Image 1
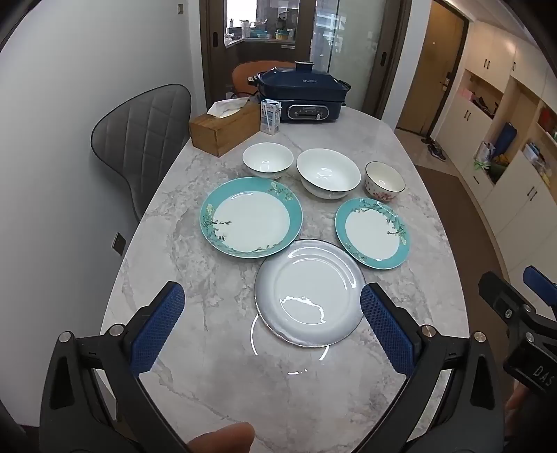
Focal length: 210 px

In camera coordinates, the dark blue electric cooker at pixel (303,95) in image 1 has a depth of 0.701 metres.
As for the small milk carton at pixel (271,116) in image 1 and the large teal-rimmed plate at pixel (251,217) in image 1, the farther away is the small milk carton.
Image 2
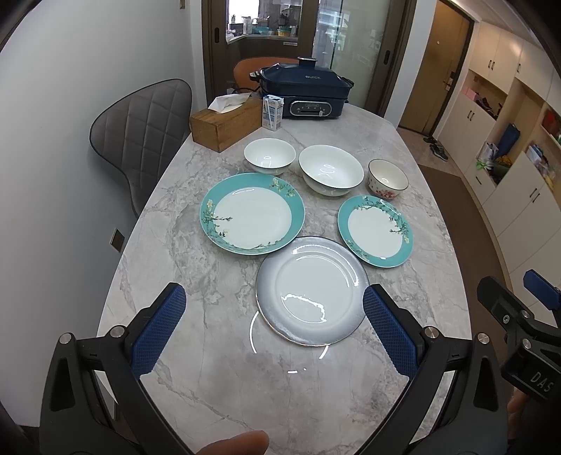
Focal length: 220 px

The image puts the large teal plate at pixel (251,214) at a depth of 0.504 metres.
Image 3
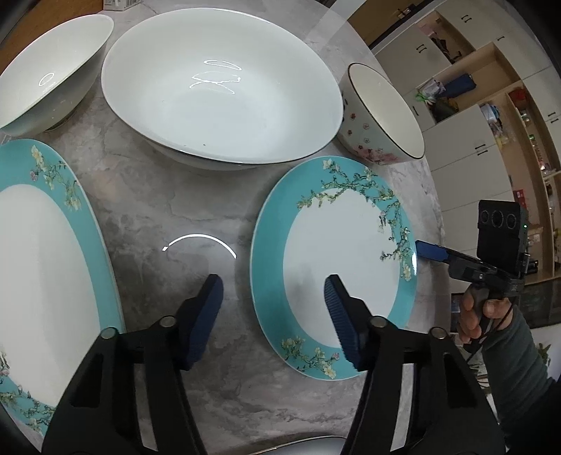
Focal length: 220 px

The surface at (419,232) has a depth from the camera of 0.257 metres.
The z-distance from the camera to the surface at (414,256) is 0.207 metres.
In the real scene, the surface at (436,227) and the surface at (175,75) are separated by 0.403 metres, point to point.
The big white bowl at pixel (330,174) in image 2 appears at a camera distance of 0.599 metres.
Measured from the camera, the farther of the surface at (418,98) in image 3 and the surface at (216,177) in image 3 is the surface at (418,98) in image 3.
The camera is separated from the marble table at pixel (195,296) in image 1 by 0.391 metres.
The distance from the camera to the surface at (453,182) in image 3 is 1.285 metres.
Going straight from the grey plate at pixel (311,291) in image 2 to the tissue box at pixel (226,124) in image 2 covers 0.508 metres.
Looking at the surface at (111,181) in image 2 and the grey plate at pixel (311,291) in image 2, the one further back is the surface at (111,181) in image 2.
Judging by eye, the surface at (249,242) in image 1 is 0.464 metres from the camera.
